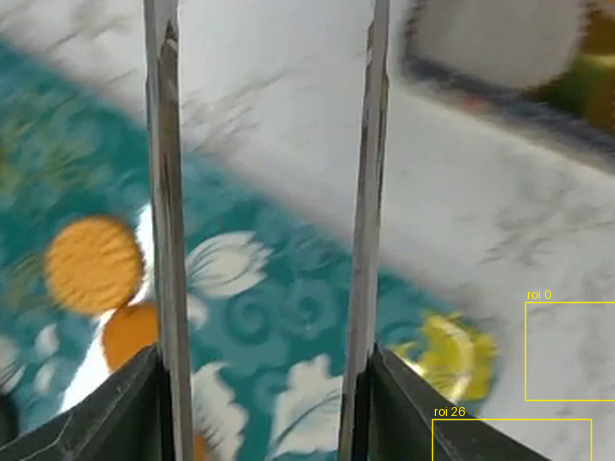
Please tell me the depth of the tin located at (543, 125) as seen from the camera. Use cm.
29.9 centimetres

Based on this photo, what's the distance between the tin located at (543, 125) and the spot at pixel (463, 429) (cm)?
22.8 centimetres

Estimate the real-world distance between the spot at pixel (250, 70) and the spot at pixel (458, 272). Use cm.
14.3 centimetres

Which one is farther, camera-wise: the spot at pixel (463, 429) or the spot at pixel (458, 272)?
the spot at pixel (458, 272)

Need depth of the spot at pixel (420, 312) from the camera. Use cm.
33.5 centimetres

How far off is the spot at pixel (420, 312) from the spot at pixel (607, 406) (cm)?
9.9 centimetres

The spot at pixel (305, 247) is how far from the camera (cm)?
34.0 centimetres

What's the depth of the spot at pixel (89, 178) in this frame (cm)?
34.9 centimetres

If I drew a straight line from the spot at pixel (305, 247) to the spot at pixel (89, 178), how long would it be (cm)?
11.5 centimetres

